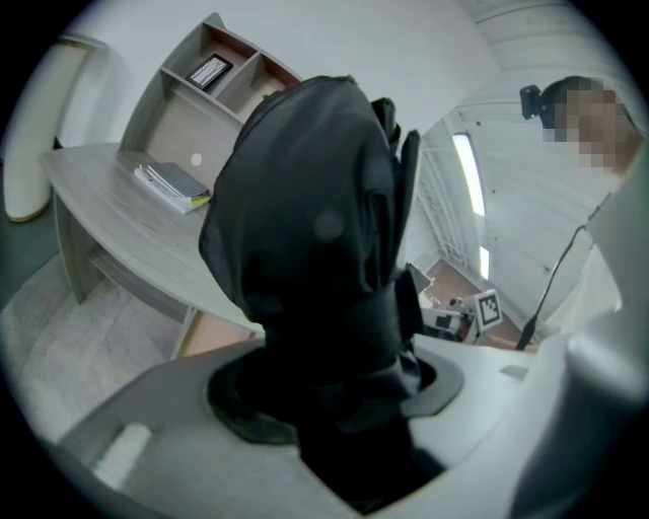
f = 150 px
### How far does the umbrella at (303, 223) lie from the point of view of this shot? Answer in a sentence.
The depth of the umbrella at (303, 223) is 7.0 cm.

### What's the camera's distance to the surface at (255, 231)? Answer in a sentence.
The depth of the surface at (255, 231) is 7.3 cm.

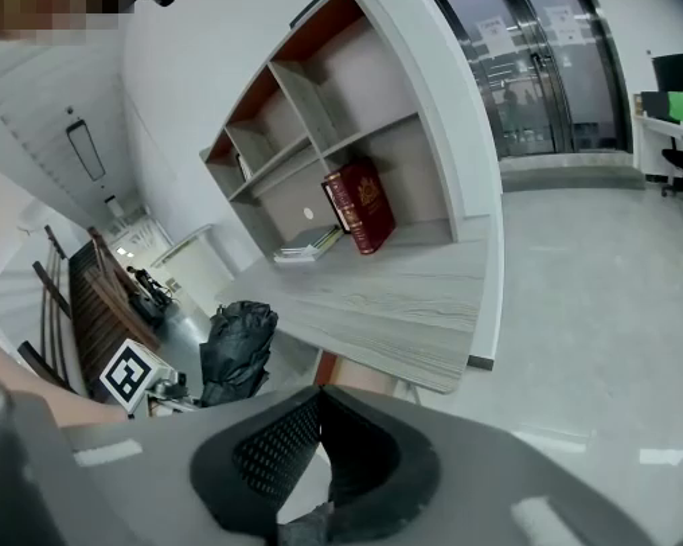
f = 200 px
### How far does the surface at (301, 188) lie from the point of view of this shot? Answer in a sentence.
The depth of the surface at (301, 188) is 76.5 cm.

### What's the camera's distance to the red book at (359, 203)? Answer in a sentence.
The depth of the red book at (359, 203) is 50.0 cm.

